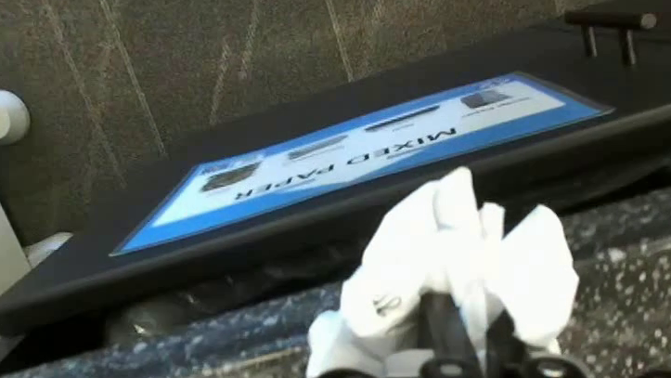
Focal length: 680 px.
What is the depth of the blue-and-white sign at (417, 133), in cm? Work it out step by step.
True span ≈ 28.2 cm
Edges: (155, 211), (560, 91)
Span in pixels = √((560 − 155)² + (211 − 91)²) = 422 px
Depth = focal length × true span ÷ span in pixels = 680 × 28.2 ÷ 422 = 45.4 cm
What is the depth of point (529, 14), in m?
0.966
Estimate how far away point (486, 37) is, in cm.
97.7
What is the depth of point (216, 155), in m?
0.628
